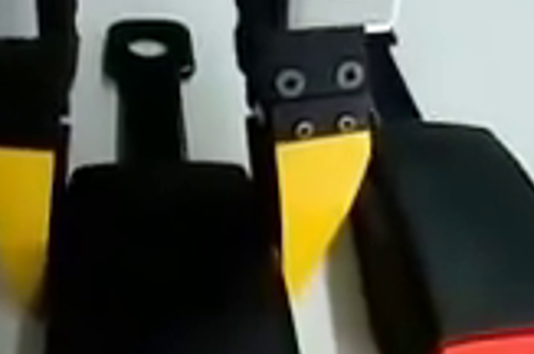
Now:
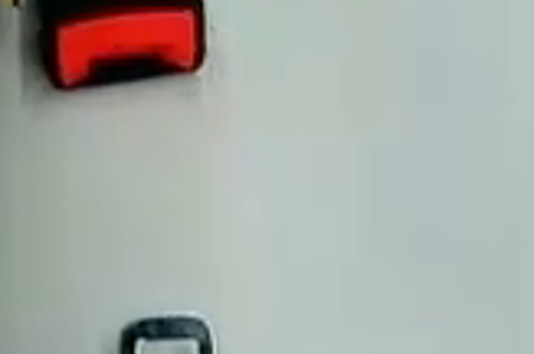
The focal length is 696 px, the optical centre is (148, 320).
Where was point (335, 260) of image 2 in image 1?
out of view
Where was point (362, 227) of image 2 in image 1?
out of view
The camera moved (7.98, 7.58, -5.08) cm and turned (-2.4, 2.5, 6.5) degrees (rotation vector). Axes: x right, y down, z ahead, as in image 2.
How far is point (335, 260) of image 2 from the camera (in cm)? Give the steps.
Match in image 1: out of view, so can't triangulate
Estimated depth ≈ 18.4 cm
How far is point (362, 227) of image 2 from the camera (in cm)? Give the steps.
Match in image 1: out of view, so can't triangulate
Estimated depth ≈ 19.0 cm
